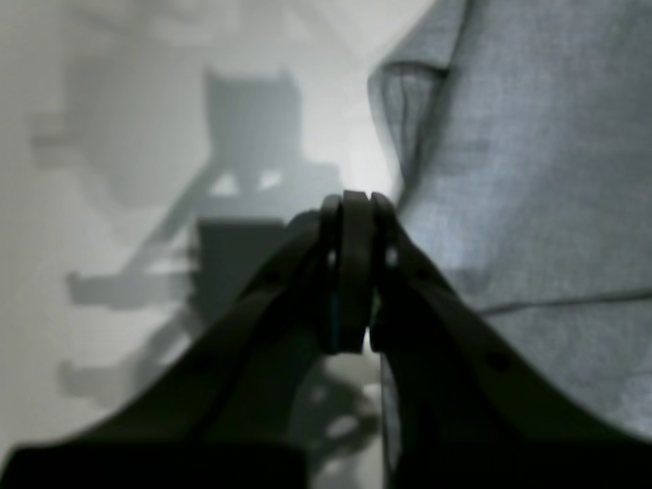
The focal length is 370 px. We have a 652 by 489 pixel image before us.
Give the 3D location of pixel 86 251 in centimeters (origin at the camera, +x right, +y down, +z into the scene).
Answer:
(-11.6, 0.4, 18.6)

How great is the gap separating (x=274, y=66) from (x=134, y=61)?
0.221ft

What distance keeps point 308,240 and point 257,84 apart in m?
0.11

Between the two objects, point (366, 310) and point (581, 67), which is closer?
point (366, 310)

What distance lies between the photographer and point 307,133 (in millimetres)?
181

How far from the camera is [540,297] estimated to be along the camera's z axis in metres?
0.18

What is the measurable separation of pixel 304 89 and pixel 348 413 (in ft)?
0.54

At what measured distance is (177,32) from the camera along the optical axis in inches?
7.19

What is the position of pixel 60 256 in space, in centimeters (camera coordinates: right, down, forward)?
(-12.8, 0.6, 18.7)

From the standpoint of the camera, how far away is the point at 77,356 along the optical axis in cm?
19.1

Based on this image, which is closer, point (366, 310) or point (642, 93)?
point (366, 310)

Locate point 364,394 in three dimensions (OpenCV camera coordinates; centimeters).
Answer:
(2.0, 7.7, 18.6)

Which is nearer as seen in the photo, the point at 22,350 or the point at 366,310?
the point at 366,310

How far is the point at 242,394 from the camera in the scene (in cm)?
6.4

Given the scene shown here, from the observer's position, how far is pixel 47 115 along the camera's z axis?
185 millimetres

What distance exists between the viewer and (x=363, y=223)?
0.10 m

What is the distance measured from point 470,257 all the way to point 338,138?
8.7cm

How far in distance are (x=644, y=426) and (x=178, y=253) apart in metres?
0.26

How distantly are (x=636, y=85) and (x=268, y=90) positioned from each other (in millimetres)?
180

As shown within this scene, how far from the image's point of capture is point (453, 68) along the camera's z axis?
0.550 feet

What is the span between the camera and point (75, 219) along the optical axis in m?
0.19
